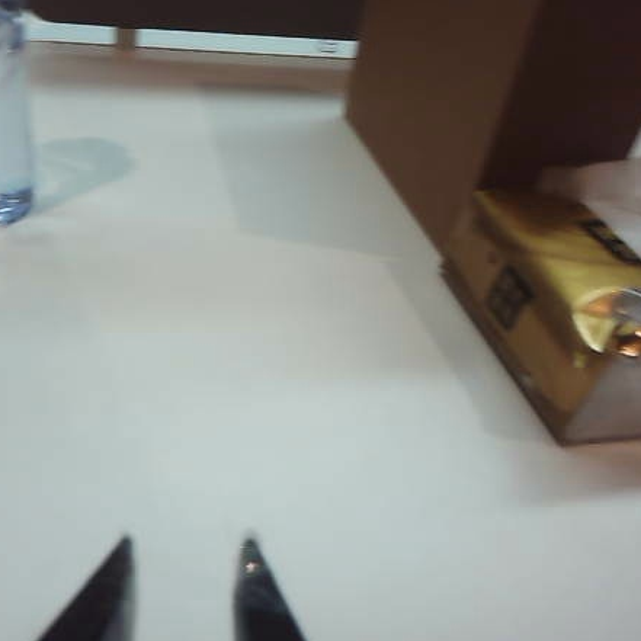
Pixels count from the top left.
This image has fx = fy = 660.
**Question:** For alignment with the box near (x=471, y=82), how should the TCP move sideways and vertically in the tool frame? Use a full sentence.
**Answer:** The gripper is lined up with the box near (x=471, y=82) once it moves 13.0 cm to the right and 0.6 cm up.

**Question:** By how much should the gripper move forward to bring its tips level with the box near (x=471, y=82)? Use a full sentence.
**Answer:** Along the gripper's pointing direction, the box near (x=471, y=82) lies ahead of the fingertips by 32.3 cm.

